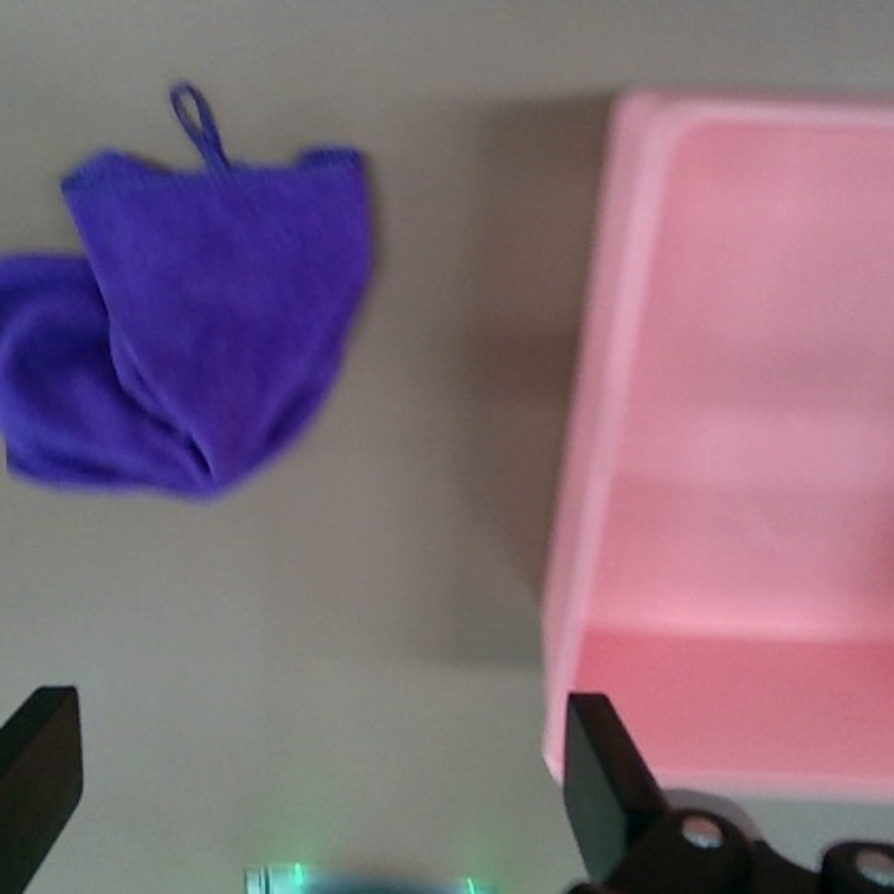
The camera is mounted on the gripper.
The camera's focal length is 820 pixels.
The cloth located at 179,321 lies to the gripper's left.
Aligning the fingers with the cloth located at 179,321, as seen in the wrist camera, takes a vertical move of 7 centimeters up.
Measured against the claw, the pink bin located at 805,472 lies right.
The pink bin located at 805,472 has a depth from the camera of 42 centimeters.
